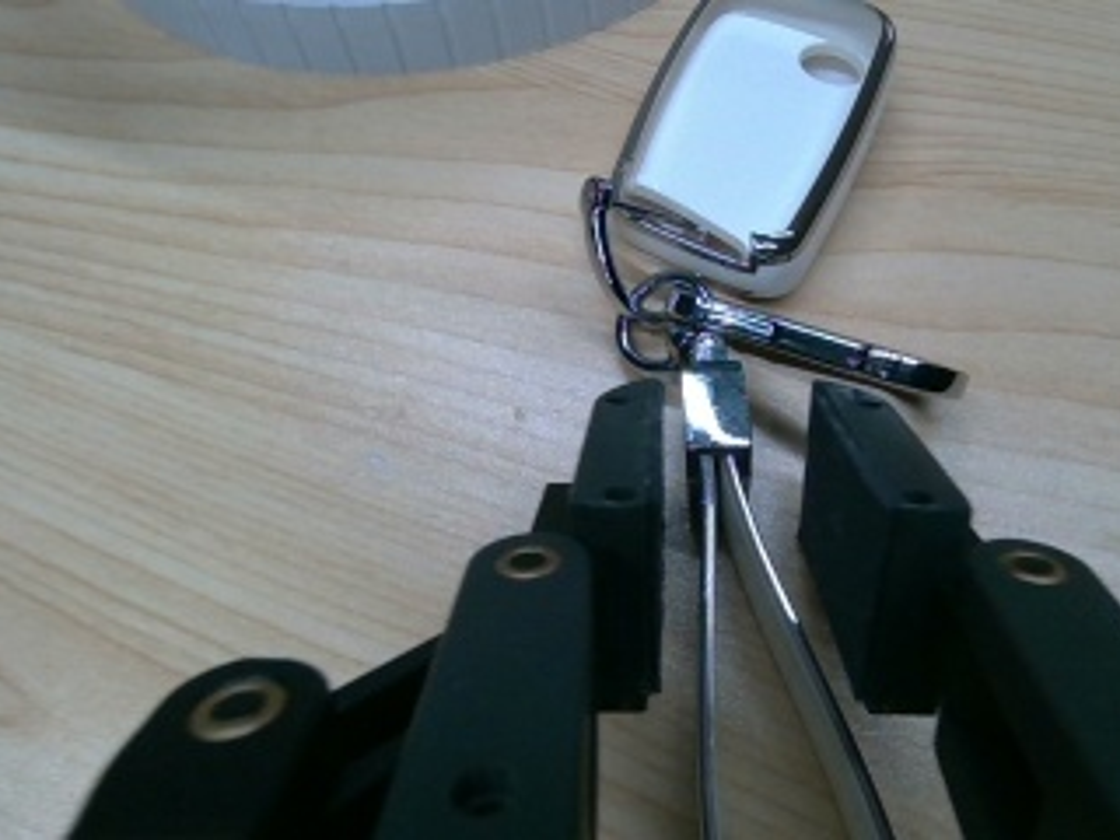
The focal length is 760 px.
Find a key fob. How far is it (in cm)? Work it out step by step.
Location: (754, 124)
Opposite edges: (651, 85), (852, 177)
Apparent span = sqrt((852 - 651)^2 + (177 - 85)^2) = 221 px
Actual span ≈ 4.0 cm
Depth = focal length * actual span / apparent span = 760 * 4.0 / 221 = 13.8 cm
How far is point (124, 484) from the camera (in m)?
0.114
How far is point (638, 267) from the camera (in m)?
0.133
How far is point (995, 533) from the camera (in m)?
0.110
